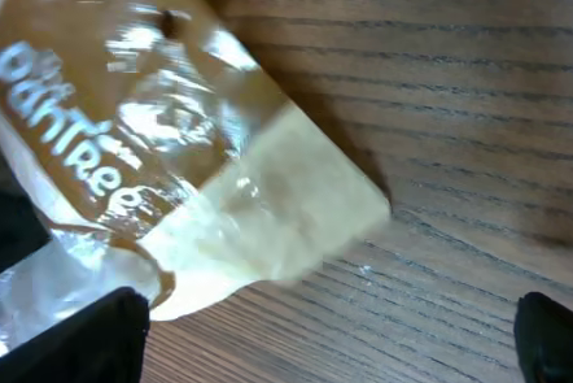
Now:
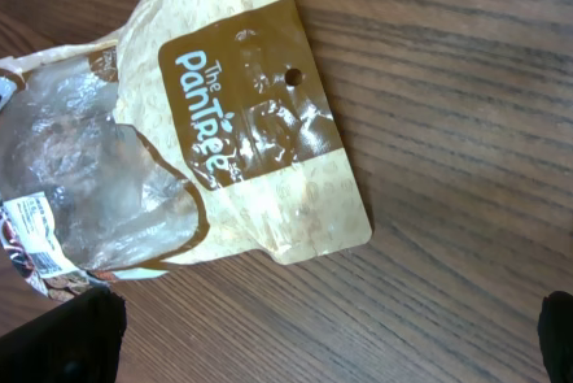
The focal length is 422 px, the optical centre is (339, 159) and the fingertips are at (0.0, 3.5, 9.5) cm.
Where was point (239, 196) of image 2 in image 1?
[182, 228]
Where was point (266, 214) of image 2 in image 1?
[231, 236]
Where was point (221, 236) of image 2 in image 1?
[194, 283]
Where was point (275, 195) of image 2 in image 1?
[228, 209]
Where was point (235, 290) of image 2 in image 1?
[228, 340]
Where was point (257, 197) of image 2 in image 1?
[206, 221]
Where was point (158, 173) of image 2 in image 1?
[65, 238]
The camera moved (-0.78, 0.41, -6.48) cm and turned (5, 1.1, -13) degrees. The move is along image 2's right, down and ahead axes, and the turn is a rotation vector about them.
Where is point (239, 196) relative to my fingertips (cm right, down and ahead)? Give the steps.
Same point in image 1: (182, 228)
Lens distortion: small
Without the rotation = (182, 228) rotated by (-5, -1.1, 13) degrees = (154, 228)
Parallax in x = 154 − 239 = -85 px
Pixels from centre = 154 − 339 = -185 px
Depth = (focal length × move right − pixels from centre × move ahead) / parallax = (422 × (-0.78) − (-185) × (-6.48)) / (-85) = (-329.16 − 1198.8) / (-85) = -1527.96 / (-85) = 18.0 cm
Right of the camera = (x − centre x) × depth / focal length = (239 − 339) × 18.0 / 422 = -4.3 cm
Down from the camera = (y − centre y) × depth / focal length = (196 − 159) × 18.0 / 422 = 1.6 cm
Offset = (right, down, depth) − fingertips = (-4.3, 1.6, 18.0) − (0.0, 3.5, 9.5) = (-4.3, -1.9, 8.5) cm
Would closing now pinch that exact spot? no
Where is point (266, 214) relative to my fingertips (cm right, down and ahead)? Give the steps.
Same point in image 1: (231, 236)
Lens distortion: small
Without the rotation = (231, 236) rotated by (-5, -1.1, 13) degrees = (201, 247)
Parallax in x = 201 − 266 = -65 px
Pixels from centre = 201 − 339 = -138 px
Depth = (focal length × move right − pixels from centre × move ahead) / parallax = (422 × (-0.78) − (-138) × (-6.48)) / (-65) = (-329.16 − 894.24) / (-65) = -1223.4 / (-65) = 18.8 cm
Right of the camera = (x − centre x) × depth / focal length = (266 − 339) × 18.8 / 422 = -3.3 cm
Down from the camera = (y − centre y) × depth / focal length = (214 − 159) × 18.8 / 422 = 2.5 cm
Offset = (right, down, depth) − fingertips = (-3.3, 2.5, 18.8) − (0.0, 3.5, 9.5) = (-3.3, -1.0, 9.3) cm
Would closing now pinch that exact spot? no
